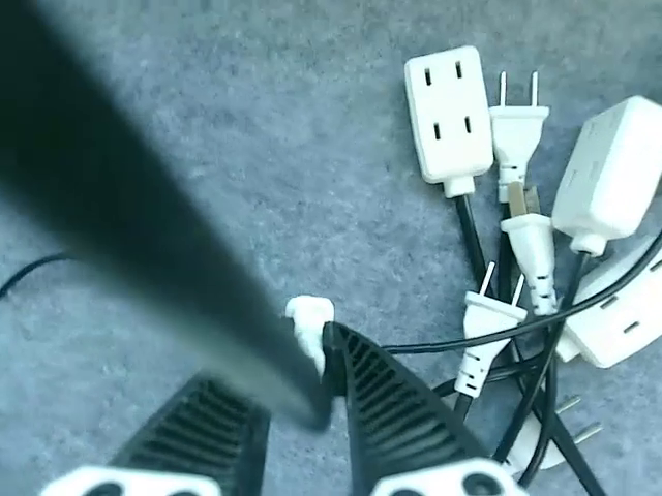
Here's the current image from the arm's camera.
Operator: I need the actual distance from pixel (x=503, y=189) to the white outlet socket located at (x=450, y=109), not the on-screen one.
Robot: About 3.9 centimeters.
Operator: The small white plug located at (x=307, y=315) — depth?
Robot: About 13.0 centimeters.
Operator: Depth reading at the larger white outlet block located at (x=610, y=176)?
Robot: About 16.0 centimeters.
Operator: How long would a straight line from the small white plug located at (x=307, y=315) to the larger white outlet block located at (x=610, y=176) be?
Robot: About 11.4 centimeters.
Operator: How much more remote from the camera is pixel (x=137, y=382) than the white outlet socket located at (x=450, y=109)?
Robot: About 3.8 centimeters.
